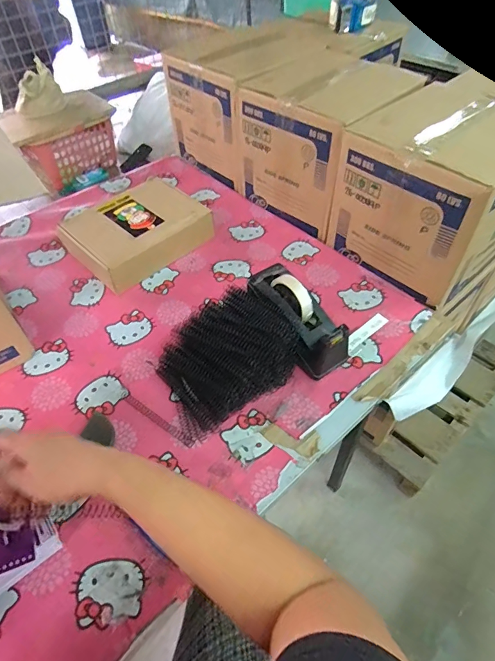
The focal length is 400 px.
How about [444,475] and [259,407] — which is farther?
[444,475]

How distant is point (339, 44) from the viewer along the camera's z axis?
0.993 metres

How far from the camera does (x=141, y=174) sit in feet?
3.669

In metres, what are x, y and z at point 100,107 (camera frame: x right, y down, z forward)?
(-0.588, -0.894, 1.626)

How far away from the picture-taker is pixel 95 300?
0.820 meters

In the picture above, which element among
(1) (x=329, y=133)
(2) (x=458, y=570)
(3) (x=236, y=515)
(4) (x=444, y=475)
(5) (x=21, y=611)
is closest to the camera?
(3) (x=236, y=515)

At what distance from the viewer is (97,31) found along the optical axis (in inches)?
68.35

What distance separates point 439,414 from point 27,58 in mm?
2066

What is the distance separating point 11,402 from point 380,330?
0.653 m

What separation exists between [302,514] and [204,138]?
110.7cm

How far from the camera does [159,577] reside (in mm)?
508

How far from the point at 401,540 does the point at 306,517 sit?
27.1cm

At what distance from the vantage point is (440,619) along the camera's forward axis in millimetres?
1043

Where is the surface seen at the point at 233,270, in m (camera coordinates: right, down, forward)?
(-0.031, -0.128, 0.866)

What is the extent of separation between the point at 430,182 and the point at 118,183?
78.7 centimetres

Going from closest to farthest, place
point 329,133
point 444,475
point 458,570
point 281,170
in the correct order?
point 329,133 → point 281,170 → point 458,570 → point 444,475

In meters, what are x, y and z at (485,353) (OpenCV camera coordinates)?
(0.820, 0.079, 1.397)

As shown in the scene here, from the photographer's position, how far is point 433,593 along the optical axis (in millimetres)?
1075

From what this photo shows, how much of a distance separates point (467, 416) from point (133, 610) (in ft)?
3.848

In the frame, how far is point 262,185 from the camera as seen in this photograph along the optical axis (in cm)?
97.3

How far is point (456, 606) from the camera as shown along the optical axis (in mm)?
1058

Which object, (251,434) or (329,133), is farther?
(329,133)

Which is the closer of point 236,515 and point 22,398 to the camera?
point 236,515
